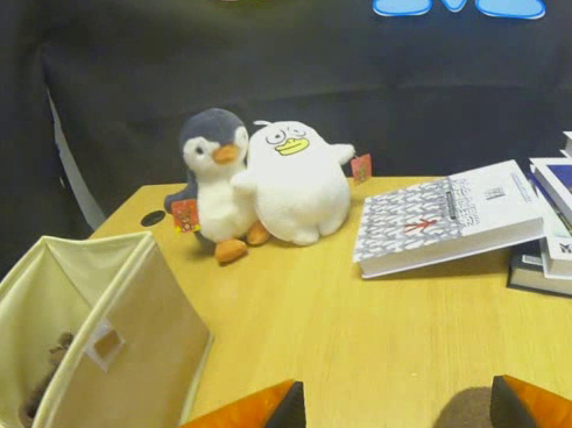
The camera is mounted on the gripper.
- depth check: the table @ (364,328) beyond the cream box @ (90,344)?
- Yes.
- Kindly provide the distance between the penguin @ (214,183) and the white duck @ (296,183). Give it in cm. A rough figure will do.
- ~12 cm.
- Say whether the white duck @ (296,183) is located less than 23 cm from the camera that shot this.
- No.
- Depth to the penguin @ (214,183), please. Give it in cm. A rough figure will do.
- ~55 cm.
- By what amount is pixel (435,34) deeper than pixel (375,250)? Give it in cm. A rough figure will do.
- ~19 cm.
